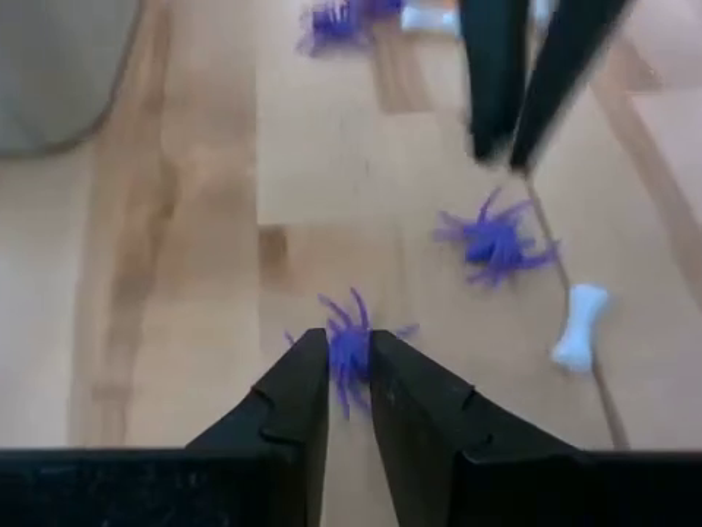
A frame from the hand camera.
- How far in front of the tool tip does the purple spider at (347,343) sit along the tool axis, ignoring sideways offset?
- 1.6 cm
